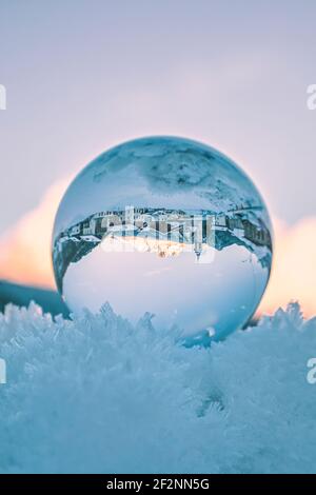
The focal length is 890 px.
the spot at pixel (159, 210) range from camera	0.316 metres
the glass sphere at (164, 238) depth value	0.317 metres
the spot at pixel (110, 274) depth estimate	0.319 metres
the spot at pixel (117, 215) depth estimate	0.318 metres
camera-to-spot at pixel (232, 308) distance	0.331 metres
